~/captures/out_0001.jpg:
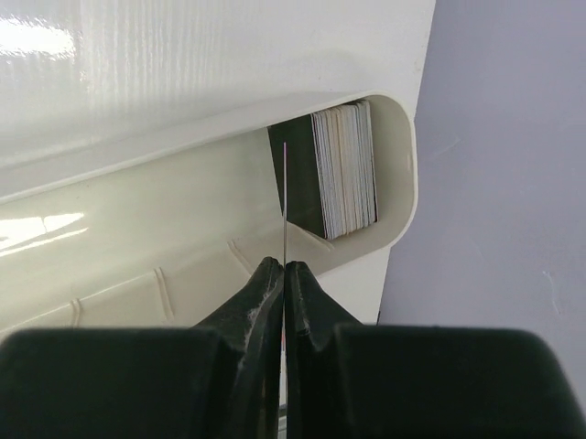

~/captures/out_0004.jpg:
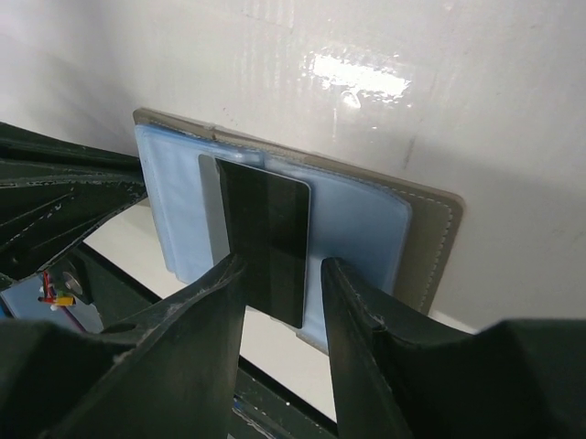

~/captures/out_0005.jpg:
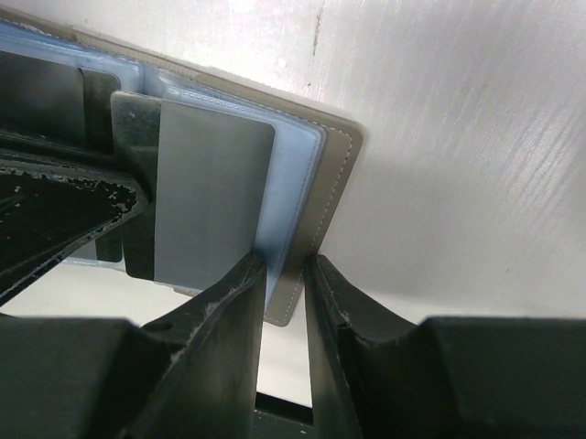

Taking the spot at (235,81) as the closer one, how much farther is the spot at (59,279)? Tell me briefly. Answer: The spot at (59,279) sits 7.3 cm further back.
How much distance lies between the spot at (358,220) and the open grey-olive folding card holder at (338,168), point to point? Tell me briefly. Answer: About 2.3 cm apart.
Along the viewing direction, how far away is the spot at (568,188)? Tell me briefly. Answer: Approximately 11.6 cm.
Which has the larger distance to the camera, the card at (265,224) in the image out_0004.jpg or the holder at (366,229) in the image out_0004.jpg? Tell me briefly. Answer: I'd go with the card.
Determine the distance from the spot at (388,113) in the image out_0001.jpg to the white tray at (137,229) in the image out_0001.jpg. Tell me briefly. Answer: Somewhere around 19.2 cm.
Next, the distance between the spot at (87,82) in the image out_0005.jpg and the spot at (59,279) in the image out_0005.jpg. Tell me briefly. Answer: roughly 12.2 cm
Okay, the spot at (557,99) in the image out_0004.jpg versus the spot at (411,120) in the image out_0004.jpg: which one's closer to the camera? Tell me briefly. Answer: That would be the spot at (557,99) in the image out_0004.jpg.
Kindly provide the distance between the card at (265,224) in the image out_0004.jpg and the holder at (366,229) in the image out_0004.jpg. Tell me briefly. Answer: Close to 4.6 cm.
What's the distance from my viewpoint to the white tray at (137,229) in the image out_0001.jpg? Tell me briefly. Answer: 25.4 cm from the camera.
